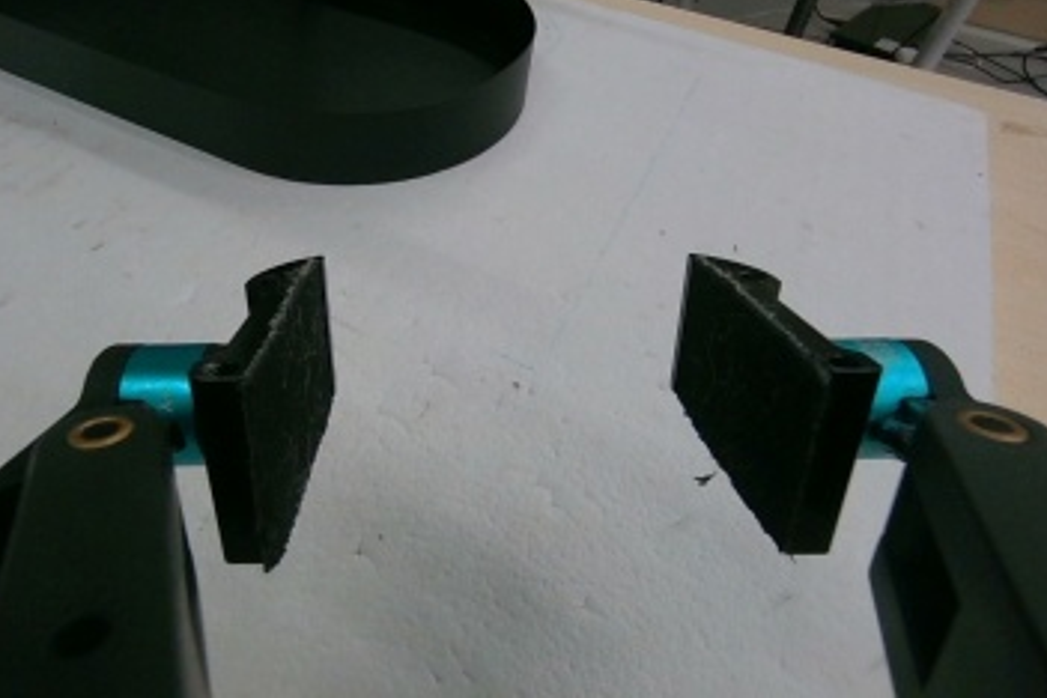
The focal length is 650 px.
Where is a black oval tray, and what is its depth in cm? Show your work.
Position in the image: (350, 82)
Endpoints: (43, 83), (526, 83)
Span in the image = 526 - 43 = 483 px
Physical span ≈ 20.2 cm
Depth = focal length × physical span / span in the image = 650 × 20.2 / 483 = 27.2 cm
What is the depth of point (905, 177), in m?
0.260
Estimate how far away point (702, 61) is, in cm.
31.9
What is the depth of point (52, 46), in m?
0.252
